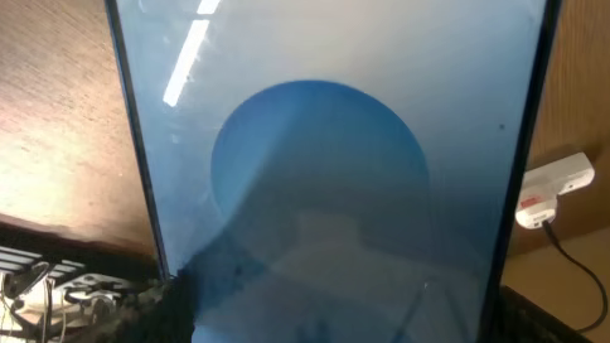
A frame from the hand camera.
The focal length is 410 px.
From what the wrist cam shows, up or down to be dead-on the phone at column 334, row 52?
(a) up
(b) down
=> a
